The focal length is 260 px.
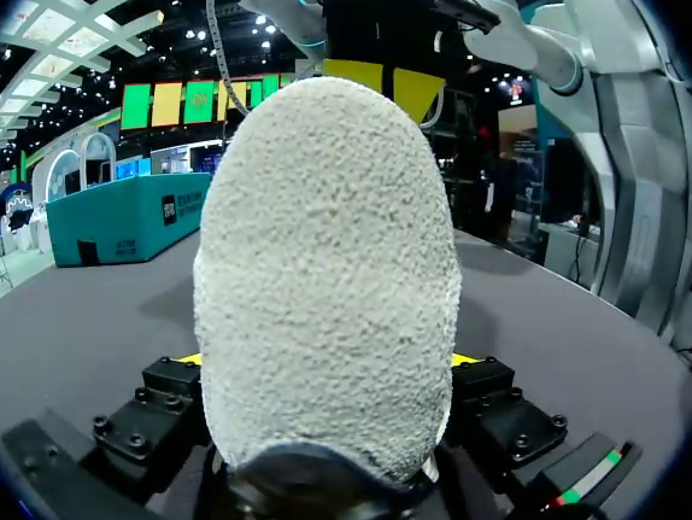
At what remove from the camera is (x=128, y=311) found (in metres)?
0.185

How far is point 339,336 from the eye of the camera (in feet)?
0.152

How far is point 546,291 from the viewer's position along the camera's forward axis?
238mm

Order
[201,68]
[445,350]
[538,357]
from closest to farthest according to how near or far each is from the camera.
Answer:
[445,350] < [538,357] < [201,68]

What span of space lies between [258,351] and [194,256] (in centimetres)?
38.7

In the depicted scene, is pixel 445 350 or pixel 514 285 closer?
pixel 445 350

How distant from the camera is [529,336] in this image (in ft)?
0.540

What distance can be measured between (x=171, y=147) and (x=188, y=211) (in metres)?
4.857

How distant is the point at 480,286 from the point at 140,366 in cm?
33.1

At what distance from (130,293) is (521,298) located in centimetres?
44.6

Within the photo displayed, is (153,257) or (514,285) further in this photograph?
(153,257)

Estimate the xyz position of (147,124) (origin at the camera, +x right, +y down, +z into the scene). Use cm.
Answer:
(-394.4, -269.6, 339.7)

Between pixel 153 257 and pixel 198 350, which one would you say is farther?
pixel 153 257

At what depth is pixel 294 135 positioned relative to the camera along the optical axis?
47 mm

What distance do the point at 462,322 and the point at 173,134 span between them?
5.463m

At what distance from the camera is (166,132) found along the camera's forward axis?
3603 mm

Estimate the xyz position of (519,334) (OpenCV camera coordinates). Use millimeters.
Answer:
(143, 62, 169)

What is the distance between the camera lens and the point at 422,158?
0.054 m

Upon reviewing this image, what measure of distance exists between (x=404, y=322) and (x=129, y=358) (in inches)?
7.80

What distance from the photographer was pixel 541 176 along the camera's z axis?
1.558 m

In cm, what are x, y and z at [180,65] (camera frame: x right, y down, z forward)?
(-328.8, -389.6, 315.1)

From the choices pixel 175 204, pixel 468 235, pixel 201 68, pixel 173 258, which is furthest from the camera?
pixel 201 68

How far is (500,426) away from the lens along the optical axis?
46 mm
